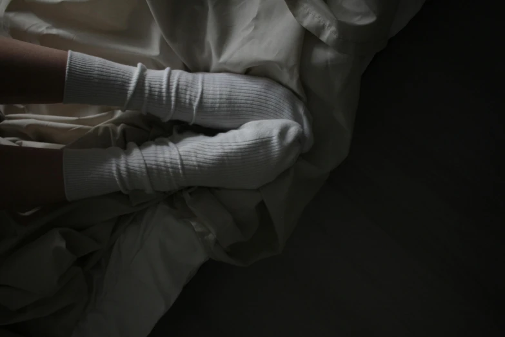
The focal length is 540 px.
Input: What's the distance to the ribbed sock cuff at (96, 81) from the camera position in cm? Leave out the unit.
Output: 77.7
Input: Depth of point (455, 268) from the viewer in cm? Leave out the unit.
Output: 97.1
Input: Give me the range from the camera to point (54, 28). [cm] Leave out the unit.
Output: 82.4
Input: At what distance from the camera does point (27, 265) appear in cm? Leave out the unit.
Output: 77.3
Input: What distance is there between the ribbed sock cuff at (96, 81) and point (27, 265) in cm? Leave out the unit.
Output: 28.5
Input: Give me the range from the camera to point (15, 172). [cm] Leave out the unit.
Output: 76.0
